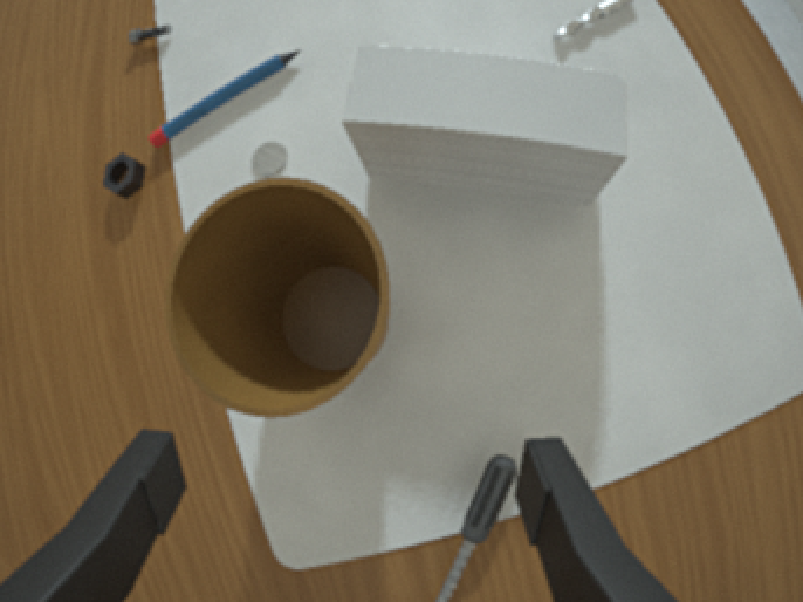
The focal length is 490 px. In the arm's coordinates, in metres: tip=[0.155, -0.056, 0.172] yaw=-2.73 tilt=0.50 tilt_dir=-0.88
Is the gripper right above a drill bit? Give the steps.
Drill bit: pixel (595, 15)
Where the gripper would land: (415, 405)
Offset right in the picture ≈ 0.116 m
Offset up in the picture ≈ 0.235 m
Picture right, in the arm's axes = (cos(yaw), sin(yaw)) = (cos(-2.73), sin(-2.73)) = (-0.916, -0.400)
Picture up, in the arm's axes = (-sin(yaw), cos(yaw)) = (0.400, -0.916)
Move = offset right × picture right + offset up × picture up = 0.116 × (-0.916, -0.400) + 0.235 × (0.400, -0.916) = (-0.012, -0.262) m
Goal = tip + move = (0.155, -0.056) + (-0.012, -0.262) = (0.143, -0.318) m
Distance to move = √((-0.012)² + (-0.262)²) = 0.262 m
Lined up (within 0.02 m)? 0.262 ≥ 0.02, so no
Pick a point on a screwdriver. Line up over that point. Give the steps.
Screwdriver: pixel (474, 530)
Where the gripper would land: (415, 405)
Offset right in the picture ≈ 0.031 m
Offset up in the picture ≈ -0.062 m
Picture right, in the arm's axes = (cos(yaw), sin(yaw)) = (cos(-2.73), sin(-2.73)) = (-0.916, -0.400)
Picture up, in the arm's axes = (-sin(yaw), cos(yaw)) = (0.400, -0.916)
Move = offset right × picture right + offset up × picture up = 0.031 × (-0.916, -0.400) + (-0.062) × (0.400, -0.916) = (-0.053, 0.044) m
Goal = tip + move = (0.155, -0.056) + (-0.053, 0.044) = (0.102, -0.012) m
Distance to move = √((-0.053)² + 0.044²) = 0.069 m
Lined up to begin with (within 0.02 m)? 0.069 ≥ 0.02, so no
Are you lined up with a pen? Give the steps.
Pen: pixel (221, 97)
Where the gripper would land: (415, 405)
Offset right in the picture ≈ -0.120 m
Offset up in the picture ≈ 0.183 m
Picture right, in the arm's axes = (cos(yaw), sin(yaw)) = (cos(-2.73), sin(-2.73)) = (-0.916, -0.400)
Picture up, in the arm's axes = (-sin(yaw), cos(yaw)) = (0.400, -0.916)
Move = offset right × picture right + offset up × picture up = -0.120 × (-0.916, -0.400) + 0.183 × (0.400, -0.916) = (0.183, -0.120) m
Goal = tip + move = (0.155, -0.056) + (0.183, -0.120) = (0.338, -0.176) m
Distance to move = √(0.183² + (-0.120)²) = 0.219 m
Lined up (within 0.02 m)? 0.219 ≥ 0.02, so no
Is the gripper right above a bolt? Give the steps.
Bolt: pixel (146, 36)
Where the gripper would land: (415, 405)
Offset right in the picture ≈ -0.196 m
Offset up in the picture ≈ 0.255 m
Picture right, in the arm's axes = (cos(yaw), sin(yaw)) = (cos(-2.73), sin(-2.73)) = (-0.916, -0.400)
Picture up, in the arm's axes = (-sin(yaw), cos(yaw)) = (0.400, -0.916)
Move = offset right × picture right + offset up × picture up = -0.196 × (-0.916, -0.400) + 0.255 × (0.400, -0.916) = (0.282, -0.155) m
Goal = tip + move = (0.155, -0.056) + (0.282, -0.155) = (0.437, -0.211) m
Distance to move = √(0.282² + (-0.155)²) = 0.322 m
Lined up (within 0.02 m)? 0.322 ≥ 0.02, so no
